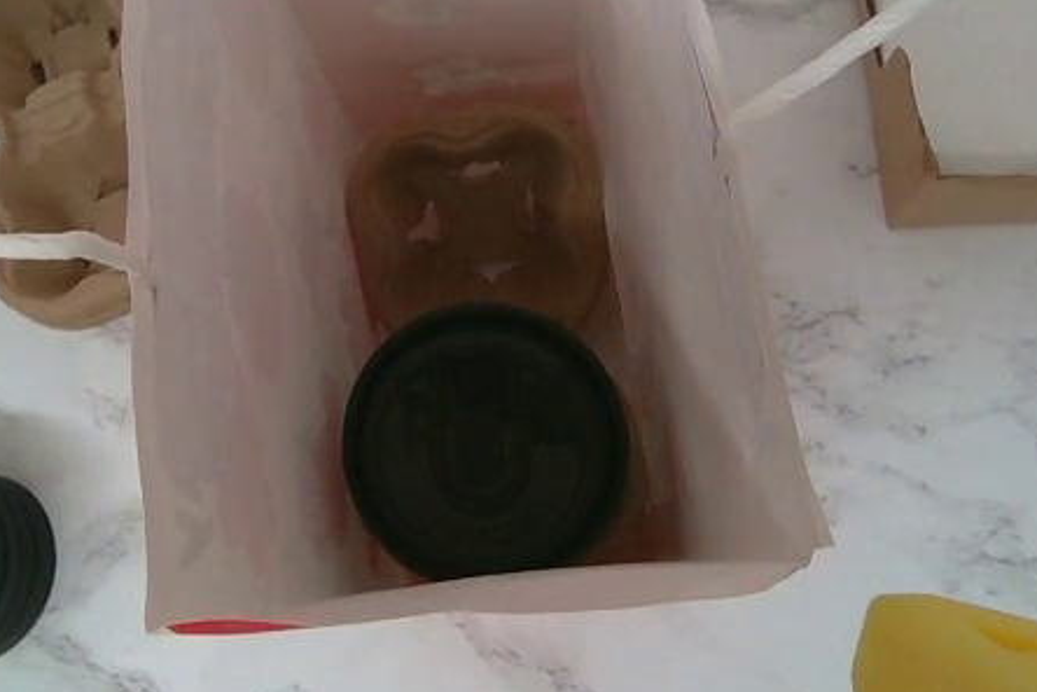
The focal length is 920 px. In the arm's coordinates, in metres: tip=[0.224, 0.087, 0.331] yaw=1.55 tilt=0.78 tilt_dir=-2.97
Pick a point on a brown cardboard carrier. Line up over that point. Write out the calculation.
Brown cardboard carrier: at (470, 213)
Spot straight below the gripper: (546, 609)
Offset right in the picture ≈ -0.026 m
Offset up in the picture ≈ 0.175 m
Picture right, in the arm's axes = (cos(yaw), sin(yaw)) = (cos(1.55), sin(1.55)) = (0.021, 1.000)
Picture up, in the arm's axes = (-sin(yaw), cos(yaw)) = (-1.000, 0.021)
Move = offset right · picture right + offset up · picture up = -0.026 · (0.021, 1.000) + 0.175 · (-1.000, 0.021) = (-0.176, -0.022) m
Goal = tip + move = (0.224, 0.087) + (-0.176, -0.022) = (0.048, 0.065) m
Length of the move = √((-0.176)² + (-0.022)²) = 0.177 m
Already lined up (within 0.02 m)? 0.177 ≥ 0.02, so no
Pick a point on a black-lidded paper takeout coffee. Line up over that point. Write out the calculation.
Black-lidded paper takeout coffee: at (486, 440)
Spot straight below the gripper: (546, 609)
Offset right in the picture ≈ -0.009 m
Offset up in the picture ≈ 0.050 m
Picture right, in the arm's axes = (cos(yaw), sin(yaw)) = (cos(1.55), sin(1.55)) = (0.021, 1.000)
Picture up, in the arm's axes = (-sin(yaw), cos(yaw)) = (-1.000, 0.021)
Move = offset right · picture right + offset up · picture up = -0.009 · (0.021, 1.000) + 0.050 · (-1.000, 0.021) = (-0.050, -0.008) m
Goal = tip + move = (0.224, 0.087) + (-0.050, -0.008) = (0.174, 0.079) m
Length of the move = √((-0.050)² + (-0.008)²) = 0.051 m
Already lined up (within 0.02 m)? 0.051 ≥ 0.02, so no
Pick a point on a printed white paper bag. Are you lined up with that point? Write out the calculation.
Printed white paper bag: at (248, 181)
Spot straight below the gripper: (546, 609)
Offset right in the picture ≈ -0.068 m
Offset up in the picture ≈ 0.116 m
Picture right, in the arm's axes = (cos(yaw), sin(yaw)) = (cos(1.55), sin(1.55)) = (0.021, 1.000)
Picture up, in the arm's axes = (-sin(yaw), cos(yaw)) = (-1.000, 0.021)
Move = offset right · picture right + offset up · picture up = -0.068 · (0.021, 1.000) + 0.116 · (-1.000, 0.021) = (-0.117, -0.066) m
Goal = tip + move = (0.224, 0.087) + (-0.117, -0.066) = (0.107, 0.021) m
Length of the move = √((-0.117)² + (-0.066)²) = 0.134 m
Lined up (within 0.02 m)? 0.134 ≥ 0.02, so no
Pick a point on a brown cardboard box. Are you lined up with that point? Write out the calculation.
Brown cardboard box: at (1031, 19)
Spot straight below the gripper: (546, 609)
Offset right in the picture ≈ 0.224 m
Offset up in the picture ≈ 0.243 m
Picture right, in the arm's axes = (cos(yaw), sin(yaw)) = (cos(1.55), sin(1.55)) = (0.021, 1.000)
Picture up, in the arm's axes = (-sin(yaw), cos(yaw)) = (-1.000, 0.021)
Move = offset right · picture right + offset up · picture up = 0.224 · (0.021, 1.000) + 0.243 · (-1.000, 0.021) = (-0.238, 0.229) m
Goal = tip + move = (0.224, 0.087) + (-0.238, 0.229) = (-0.014, 0.316) m
Length of the move = √((-0.238)² + 0.229²) = 0.330 m
Lined up (within 0.02 m)? 0.330 ≥ 0.02, so no
